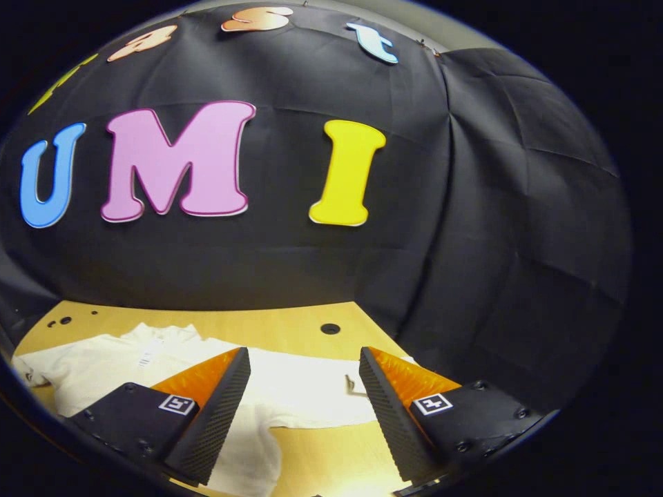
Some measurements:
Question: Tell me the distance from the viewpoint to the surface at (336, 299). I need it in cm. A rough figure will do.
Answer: 71 centimeters.

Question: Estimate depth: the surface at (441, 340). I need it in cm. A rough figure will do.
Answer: 65 centimeters.

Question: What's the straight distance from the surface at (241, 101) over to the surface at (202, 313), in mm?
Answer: 648 millimeters.

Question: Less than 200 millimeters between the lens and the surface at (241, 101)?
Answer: Nope.

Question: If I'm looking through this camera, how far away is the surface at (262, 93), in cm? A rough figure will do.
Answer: 38 centimeters.

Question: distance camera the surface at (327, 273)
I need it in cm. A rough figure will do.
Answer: 65 centimeters.

